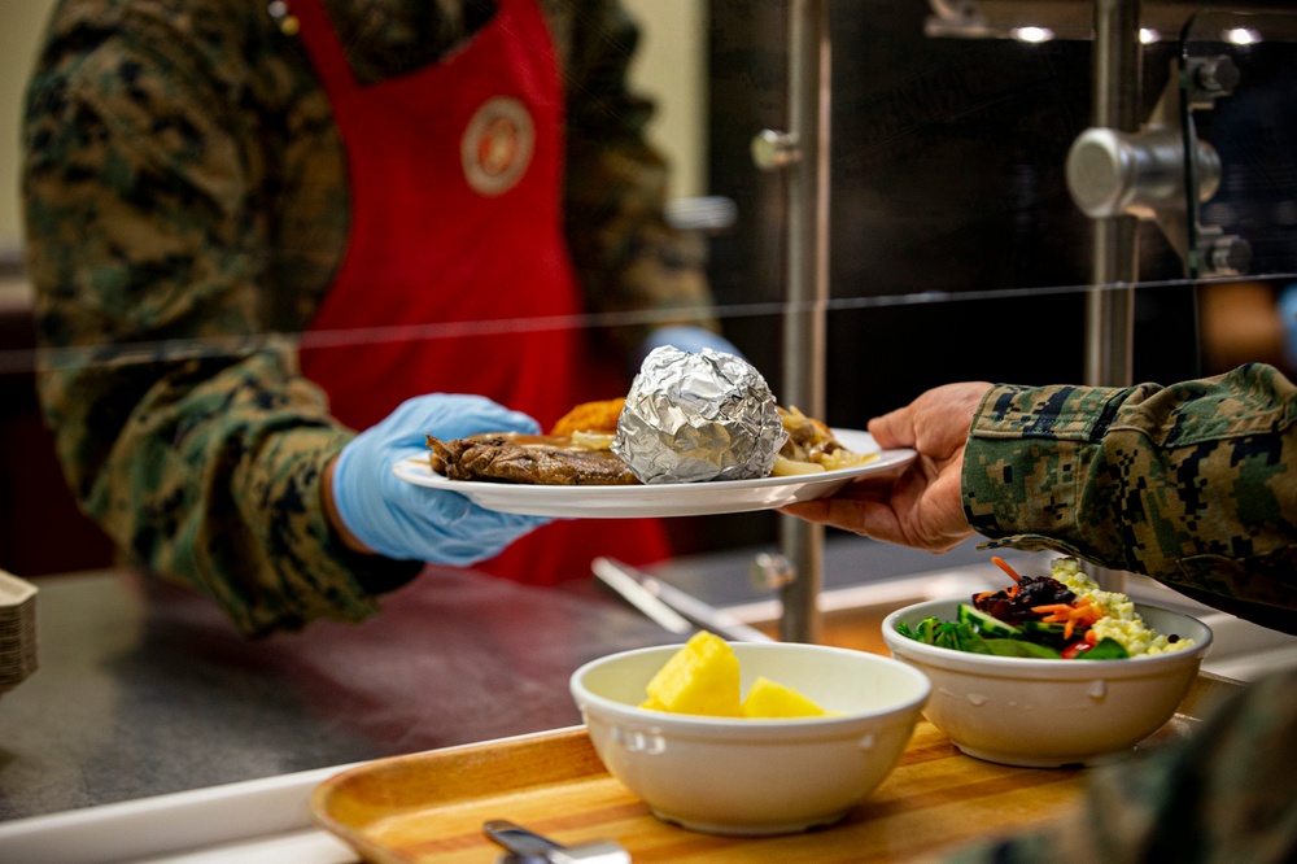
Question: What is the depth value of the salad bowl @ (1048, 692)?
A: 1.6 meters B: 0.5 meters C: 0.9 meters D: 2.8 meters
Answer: C

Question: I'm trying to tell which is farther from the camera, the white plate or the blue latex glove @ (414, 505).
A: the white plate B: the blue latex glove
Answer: B

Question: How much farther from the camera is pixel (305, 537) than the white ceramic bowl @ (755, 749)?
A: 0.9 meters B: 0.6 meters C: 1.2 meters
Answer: B

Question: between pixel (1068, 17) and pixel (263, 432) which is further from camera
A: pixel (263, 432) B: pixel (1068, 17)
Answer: A

